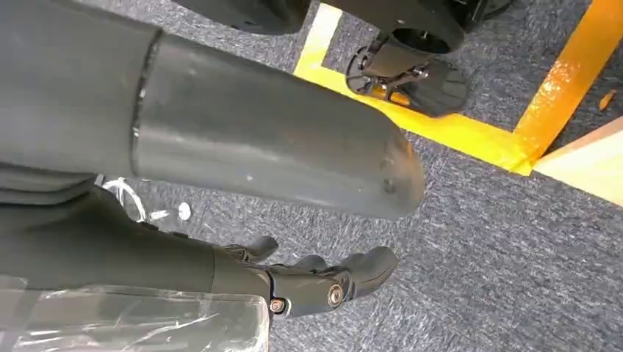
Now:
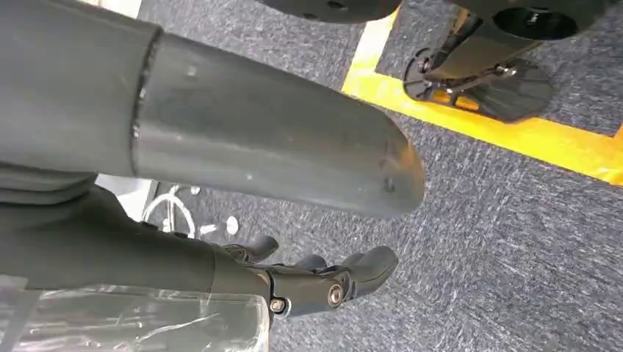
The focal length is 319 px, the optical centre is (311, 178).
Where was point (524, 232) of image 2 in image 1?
[444, 213]
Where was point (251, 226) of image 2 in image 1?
[204, 212]
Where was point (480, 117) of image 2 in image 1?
[410, 111]
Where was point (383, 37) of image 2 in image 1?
[329, 33]
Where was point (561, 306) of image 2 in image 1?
[470, 274]
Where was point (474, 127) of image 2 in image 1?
[406, 120]
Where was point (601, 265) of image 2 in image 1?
[500, 239]
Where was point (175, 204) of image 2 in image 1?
[125, 190]
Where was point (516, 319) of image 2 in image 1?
[436, 287]
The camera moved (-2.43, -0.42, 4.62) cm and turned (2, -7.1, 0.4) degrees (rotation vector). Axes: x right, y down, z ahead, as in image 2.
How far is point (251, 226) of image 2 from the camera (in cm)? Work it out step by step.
Match in image 1: (204, 212)
Lens distortion: small
Without the rotation = (204, 212) rotated by (-2, 7.1, -0.4) degrees = (246, 223)
Disparity in x = 246 - 251 = -5 px, too small to triangulate
Depth by eye ≈ 87.3 cm
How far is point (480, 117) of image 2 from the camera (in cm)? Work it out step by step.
Match in image 1: (410, 111)
Lens distortion: small
Without the rotation = (410, 111) rotated by (-2, 7.1, -0.4) degrees = (454, 119)
Disparity in x = 454 - 480 = -26 px
Pixels from centre = 454 - 311 = 143 px
Depth = (focal length · move right - pixels from centre · move ahead) / disparity = (319 · (-2.43) - 143 · 4.62) / (-26) = (-775.17 - 660.66) / (-26) = -1435.83 / (-26) = 55.2 cm
